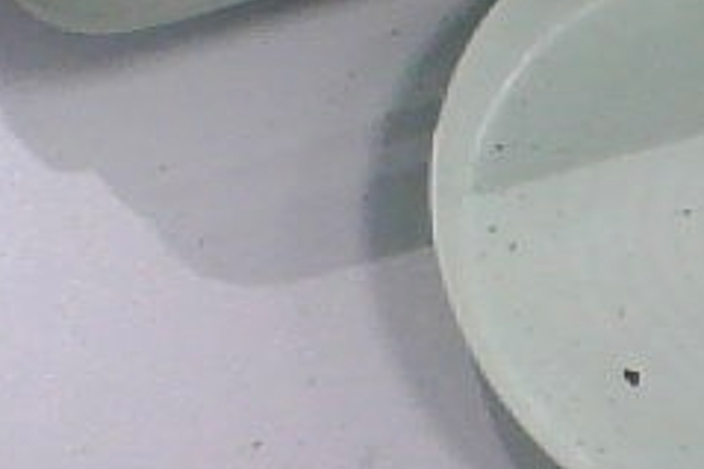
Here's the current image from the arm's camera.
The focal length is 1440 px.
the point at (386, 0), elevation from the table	0 mm
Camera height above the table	335 mm
